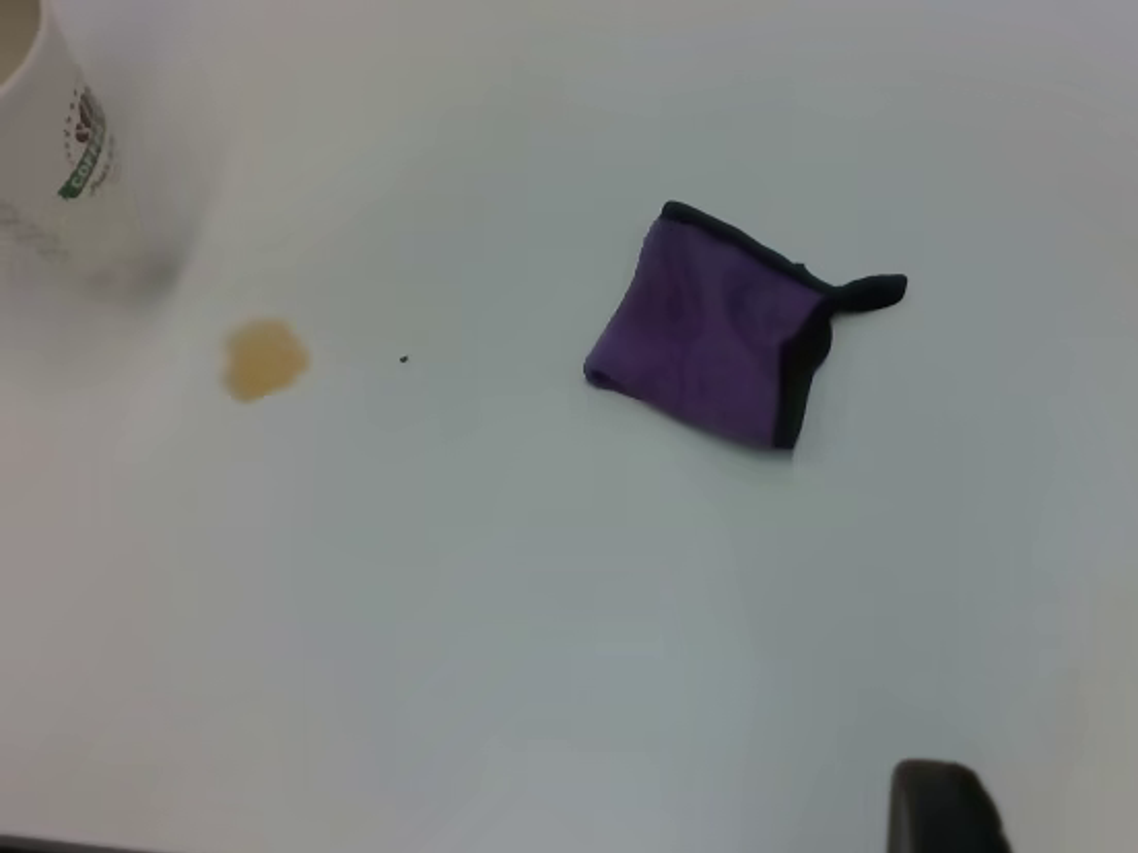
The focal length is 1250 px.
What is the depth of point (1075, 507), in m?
0.561
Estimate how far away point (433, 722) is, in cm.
50.7
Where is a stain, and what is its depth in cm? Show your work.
Location: (264, 363)
Opposite edges: (224, 387), (293, 335)
Apparent size = sqrt((293 - 224)^2 + (387 - 335)^2) = 86 px
Physical size ≈ 4.1 cm
Distance = focal length * physical size / apparent size = 1250 * 4.1 / 86 = 59.6 cm
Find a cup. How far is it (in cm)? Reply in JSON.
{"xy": [58, 157], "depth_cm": 52.2}
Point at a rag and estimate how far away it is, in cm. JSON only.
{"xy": [724, 351], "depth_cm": 59.2}
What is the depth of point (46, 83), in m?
0.510
